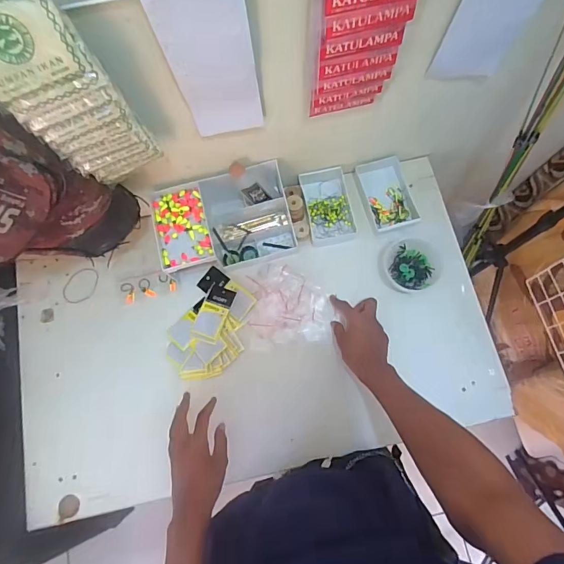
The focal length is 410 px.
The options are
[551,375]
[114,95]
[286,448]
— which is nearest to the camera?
[114,95]

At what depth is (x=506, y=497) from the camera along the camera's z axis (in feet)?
1.075

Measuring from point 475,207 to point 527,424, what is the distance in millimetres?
800

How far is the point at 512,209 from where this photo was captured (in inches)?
43.58

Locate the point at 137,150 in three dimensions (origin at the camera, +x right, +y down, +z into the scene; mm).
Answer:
(-185, -169, 520)

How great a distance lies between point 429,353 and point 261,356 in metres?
0.294

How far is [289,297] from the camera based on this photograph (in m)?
0.731

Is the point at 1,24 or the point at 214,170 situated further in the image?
the point at 214,170

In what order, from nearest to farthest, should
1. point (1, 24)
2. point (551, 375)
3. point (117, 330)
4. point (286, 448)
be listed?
point (1, 24)
point (286, 448)
point (117, 330)
point (551, 375)

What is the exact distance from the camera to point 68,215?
21.15 inches

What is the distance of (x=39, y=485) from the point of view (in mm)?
677

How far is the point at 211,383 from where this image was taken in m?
0.687

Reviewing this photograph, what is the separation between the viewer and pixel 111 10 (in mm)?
385

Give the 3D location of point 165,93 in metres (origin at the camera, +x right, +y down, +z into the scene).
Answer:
(-0.150, -0.243, 0.521)

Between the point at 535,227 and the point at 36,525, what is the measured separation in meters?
1.046

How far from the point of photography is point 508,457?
4.181 feet

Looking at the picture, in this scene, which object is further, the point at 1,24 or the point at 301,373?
the point at 301,373

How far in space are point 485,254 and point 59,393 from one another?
0.987 metres

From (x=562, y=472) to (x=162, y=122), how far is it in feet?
4.382

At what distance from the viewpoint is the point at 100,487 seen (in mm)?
695

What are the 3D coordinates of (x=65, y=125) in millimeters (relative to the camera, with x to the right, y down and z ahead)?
(-230, -166, 432)

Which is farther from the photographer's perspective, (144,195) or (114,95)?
(144,195)

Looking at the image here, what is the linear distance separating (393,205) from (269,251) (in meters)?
0.251
